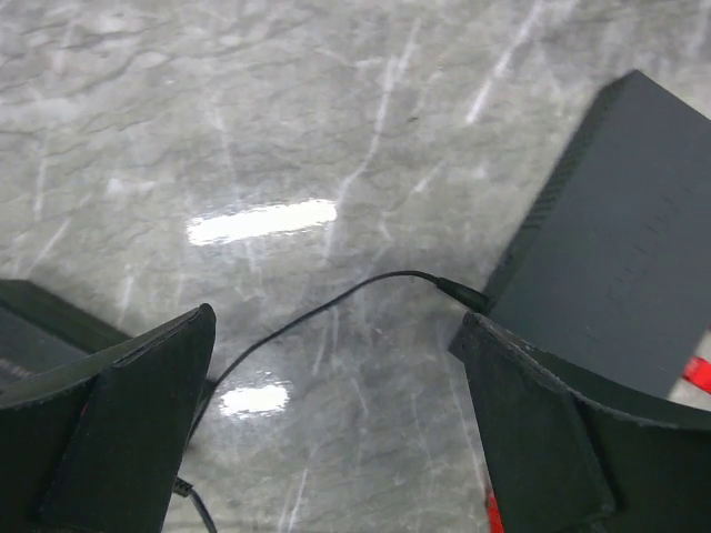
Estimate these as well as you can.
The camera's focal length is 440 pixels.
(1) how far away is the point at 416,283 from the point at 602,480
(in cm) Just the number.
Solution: 16.0
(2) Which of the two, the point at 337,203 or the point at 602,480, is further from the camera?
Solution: point at 337,203
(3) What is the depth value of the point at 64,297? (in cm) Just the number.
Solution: 21.0
